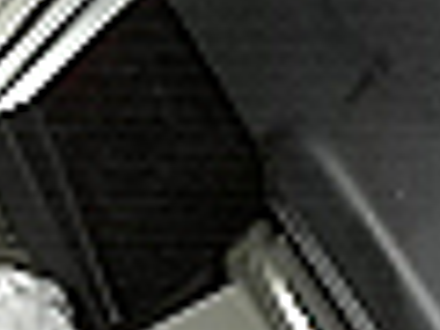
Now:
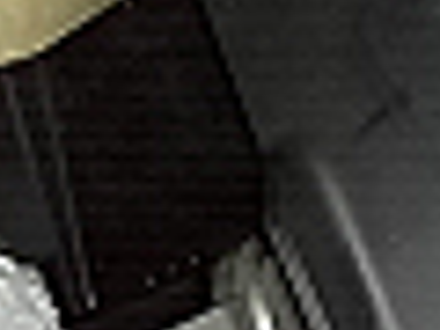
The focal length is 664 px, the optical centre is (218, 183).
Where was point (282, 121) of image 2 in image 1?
[271, 107]
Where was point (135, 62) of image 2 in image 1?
[123, 84]
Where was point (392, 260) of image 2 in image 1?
[403, 220]
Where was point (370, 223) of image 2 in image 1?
[374, 188]
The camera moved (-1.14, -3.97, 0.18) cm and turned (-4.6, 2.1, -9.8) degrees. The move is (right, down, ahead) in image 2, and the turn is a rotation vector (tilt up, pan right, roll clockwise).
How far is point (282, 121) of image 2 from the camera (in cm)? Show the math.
Same point in image 1: (271, 107)
Lens distortion: small
With the camera's turn undone = (271, 107) rotated by (4.6, -2.1, 9.8) degrees = (264, 61)
Shift in y = 61 - 121 = -60 px
Pixels from centre = 61 - 183 = -122 px
Depth = (focal length * move down - pixels from centre * move ahead) / shift = (664 * (-3.97) - (-122) * 0.18) / (-60) = (-2636.08 - (-21.96)) / (-60) = -2614.12 / (-60) = 43.6 cm
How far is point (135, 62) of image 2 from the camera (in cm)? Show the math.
Same point in image 1: (123, 84)
Lens distortion: small
With the camera's turn undone = (123, 84) rotated by (4.6, -2.1, 9.8) degrees = (120, 11)
Shift in y = 11 - 62 = -51 px
Pixels from centre = 11 - 183 = -172 px
Depth = (focal length * move down - pixels from centre * move ahead) / shift = (664 * (-3.97) - (-172) * 0.18) / (-51) = (-2636.08 - (-30.96)) / (-51) = -2605.12 / (-51) = 51.1 cm
